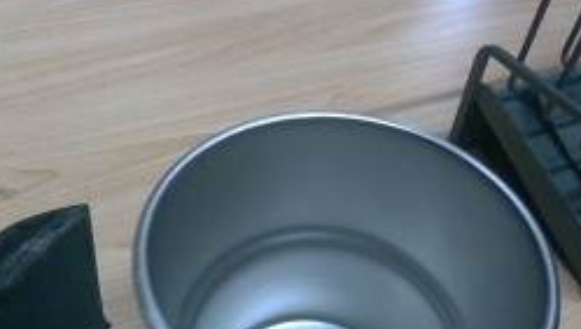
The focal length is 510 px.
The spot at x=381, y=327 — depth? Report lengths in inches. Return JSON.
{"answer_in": 6.1}

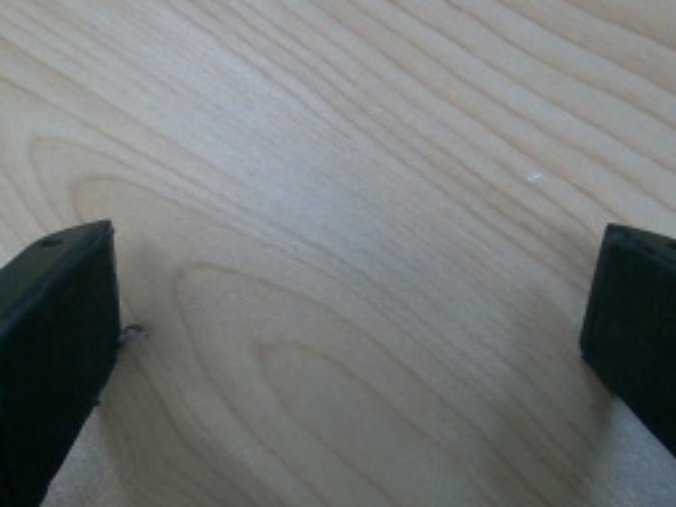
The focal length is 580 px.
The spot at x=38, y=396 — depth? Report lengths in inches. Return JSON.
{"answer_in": 2.6}

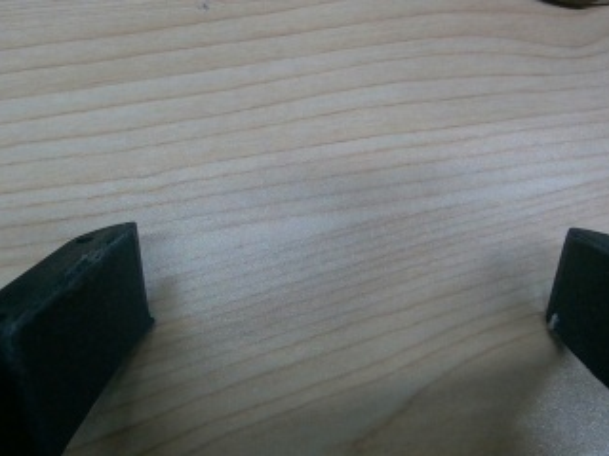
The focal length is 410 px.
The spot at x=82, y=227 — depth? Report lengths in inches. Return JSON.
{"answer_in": 4.2}

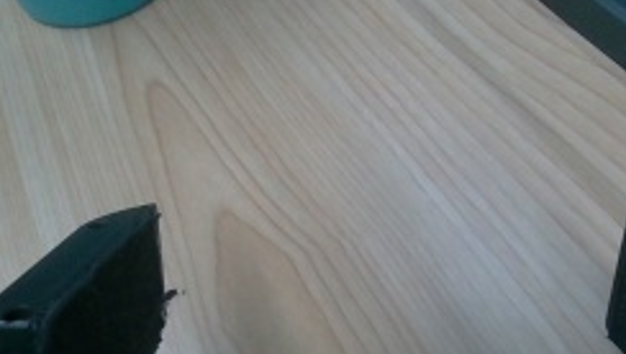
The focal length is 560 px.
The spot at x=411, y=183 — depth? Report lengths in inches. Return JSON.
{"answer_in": 6.0}

